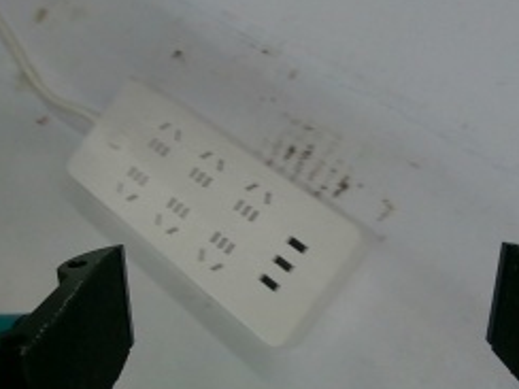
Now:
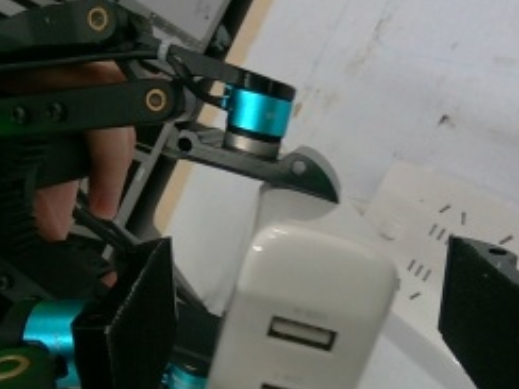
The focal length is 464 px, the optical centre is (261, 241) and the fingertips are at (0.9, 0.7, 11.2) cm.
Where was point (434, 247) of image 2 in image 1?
[152, 157]
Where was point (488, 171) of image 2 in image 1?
[205, 103]
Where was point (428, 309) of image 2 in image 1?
[147, 209]
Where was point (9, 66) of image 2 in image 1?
out of view
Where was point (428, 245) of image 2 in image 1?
[147, 155]
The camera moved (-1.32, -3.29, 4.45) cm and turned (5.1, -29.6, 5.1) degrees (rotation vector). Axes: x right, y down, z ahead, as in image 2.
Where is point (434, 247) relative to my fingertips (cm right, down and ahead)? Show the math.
Same point in image 1: (152, 157)
Lens distortion: small
Corrected for the turn = (152, 157) rotated by (-5.1, 29.6, -5.1) degrees = (392, 198)
Disparity in y = 198 − 247 = -49 px
Pixels from centre = 198 − 241 = -43 px
Depth = (focal length × move down − pixels from centre × move ahead) / disparity = (464 × (-3.29) − (-43) × 4.45) / (-49) = (-1526.56 − (-191.35)) / (-49) = -1335.21 / (-49) = 27.2 cm
Right of the camera = (x − centre x) × depth / focal length = (434 − 261) × 27.2 / 464 = 10.1 cm
Down from the camera = (y − centre y) × depth / focal length = (247 − 241) × 27.2 / 464 = 0.4 cm
From the fingertips = (right, down, depth) − fingertips = (10.1, 0.4, 27.2) − (0.9, 0.7, 11.2) = (9.2, -0.3, 16.0) cm
If I closed now, would that point be between the fingertips? no
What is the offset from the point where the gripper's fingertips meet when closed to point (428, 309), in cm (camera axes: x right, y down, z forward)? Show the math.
Same point in image 1: (147, 209)
Lens distortion: small
Corrected for the turn = (147, 209) rotated by (-5.1, 29.6, -5.1) degrees = (392, 251)
Disparity in y = 251 − 309 = -58 px
Pixels from centre = 251 − 241 = 10 px
Depth = (focal length × move down − pixels from centre × move ahead) / disparity = (464 × (-3.29) − 10 × 4.45) / (-58) = (-1526.56 − 44.5) / (-58) = -1571.06 / (-58) = 27.1 cm
Right of the camera = (x − centre x) × depth / focal length = (428 − 261) × 27.1 / 464 = 9.8 cm
Down from the camera = (y − centre y) × depth / focal length = (309 − 241) × 27.1 / 464 = 4.0 cm
From the fingertips = (right, down, depth) − fingertips = (9.8, 4.0, 27.1) − (0.9, 0.7, 11.2) = (8.9, 3.3, 15.9) cm
If I closed now, would that point be between the fingertips? no
